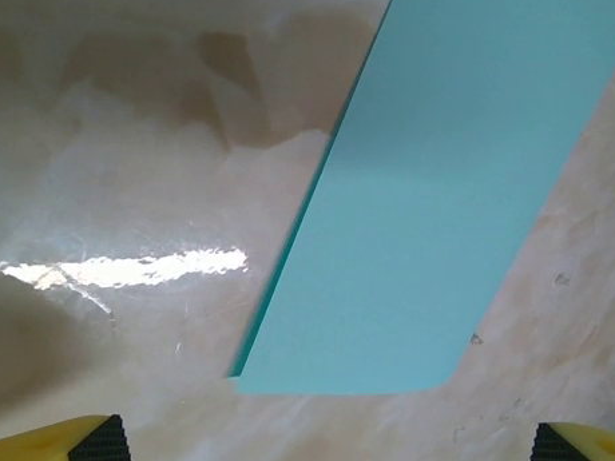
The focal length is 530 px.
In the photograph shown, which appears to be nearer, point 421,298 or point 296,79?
point 296,79

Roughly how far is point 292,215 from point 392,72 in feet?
0.125

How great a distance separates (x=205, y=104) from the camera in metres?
0.094

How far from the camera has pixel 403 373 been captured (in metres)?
0.173

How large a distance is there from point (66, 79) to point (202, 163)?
0.027 meters

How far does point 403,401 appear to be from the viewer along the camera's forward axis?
0.182m

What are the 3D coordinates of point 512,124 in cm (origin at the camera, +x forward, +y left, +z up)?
(14.9, -5.9, 3.0)

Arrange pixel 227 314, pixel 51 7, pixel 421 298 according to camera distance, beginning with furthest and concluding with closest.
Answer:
pixel 421 298 > pixel 227 314 > pixel 51 7

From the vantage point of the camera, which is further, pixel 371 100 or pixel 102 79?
pixel 371 100

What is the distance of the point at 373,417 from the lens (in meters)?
0.175

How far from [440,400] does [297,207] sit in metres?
0.120

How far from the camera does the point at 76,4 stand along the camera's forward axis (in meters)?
0.077

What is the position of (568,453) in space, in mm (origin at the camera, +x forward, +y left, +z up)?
(79, -41, -35)

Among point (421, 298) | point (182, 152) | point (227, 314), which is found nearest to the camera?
point (182, 152)

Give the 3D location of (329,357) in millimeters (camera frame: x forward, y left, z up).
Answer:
(146, -6, -36)

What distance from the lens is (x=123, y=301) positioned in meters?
0.102

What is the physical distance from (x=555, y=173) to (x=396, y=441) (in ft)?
0.366

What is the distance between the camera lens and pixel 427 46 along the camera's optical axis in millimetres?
118

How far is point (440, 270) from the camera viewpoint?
15.9cm

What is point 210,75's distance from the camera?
93mm

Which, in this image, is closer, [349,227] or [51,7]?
[51,7]

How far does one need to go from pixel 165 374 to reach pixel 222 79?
6.4cm

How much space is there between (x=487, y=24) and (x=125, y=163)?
90mm
